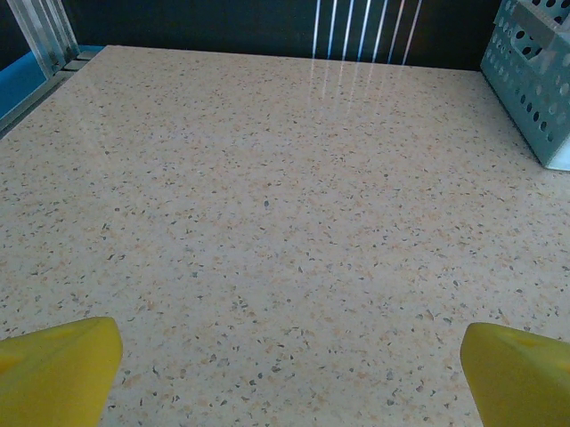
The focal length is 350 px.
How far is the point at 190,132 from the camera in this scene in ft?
0.958

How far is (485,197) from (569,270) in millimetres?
68

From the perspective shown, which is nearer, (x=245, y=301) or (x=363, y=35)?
(x=245, y=301)

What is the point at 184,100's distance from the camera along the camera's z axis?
12.96 inches

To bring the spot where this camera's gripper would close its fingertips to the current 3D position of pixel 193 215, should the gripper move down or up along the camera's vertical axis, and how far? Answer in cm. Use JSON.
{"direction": "up", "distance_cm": 3.2}

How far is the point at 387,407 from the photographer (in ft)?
0.497

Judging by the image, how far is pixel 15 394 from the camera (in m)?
0.061

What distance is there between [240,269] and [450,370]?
11.8cm

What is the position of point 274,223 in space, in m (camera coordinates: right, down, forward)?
(-0.007, 0.007, 0.224)

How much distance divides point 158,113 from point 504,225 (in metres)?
0.290

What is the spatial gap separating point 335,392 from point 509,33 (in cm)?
37.1

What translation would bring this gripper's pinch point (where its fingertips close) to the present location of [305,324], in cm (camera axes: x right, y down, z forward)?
(0.9, 2.3, 8.4)

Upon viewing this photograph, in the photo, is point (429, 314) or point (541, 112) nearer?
point (429, 314)

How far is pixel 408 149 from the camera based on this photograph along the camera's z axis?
0.941ft

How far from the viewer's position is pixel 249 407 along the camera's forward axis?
15.0cm

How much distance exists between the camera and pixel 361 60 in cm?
42.3

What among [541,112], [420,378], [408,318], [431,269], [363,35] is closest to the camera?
[420,378]

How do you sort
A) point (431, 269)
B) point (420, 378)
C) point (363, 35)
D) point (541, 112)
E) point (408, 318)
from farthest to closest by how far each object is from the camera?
point (363, 35) > point (541, 112) > point (431, 269) > point (408, 318) > point (420, 378)

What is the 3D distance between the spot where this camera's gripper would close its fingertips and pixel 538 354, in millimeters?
56

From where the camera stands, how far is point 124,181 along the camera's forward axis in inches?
9.70

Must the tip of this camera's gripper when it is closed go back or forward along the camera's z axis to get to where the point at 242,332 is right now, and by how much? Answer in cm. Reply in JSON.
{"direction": "forward", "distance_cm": 8.0}

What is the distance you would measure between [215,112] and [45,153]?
14.0 centimetres

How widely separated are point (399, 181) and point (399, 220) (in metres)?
0.040

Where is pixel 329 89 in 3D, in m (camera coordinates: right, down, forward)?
(0.046, -0.126, 0.353)

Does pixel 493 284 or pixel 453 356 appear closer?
pixel 453 356

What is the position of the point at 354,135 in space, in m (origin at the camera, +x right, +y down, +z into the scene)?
(0.059, -0.066, 0.297)

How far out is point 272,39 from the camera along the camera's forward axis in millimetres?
416
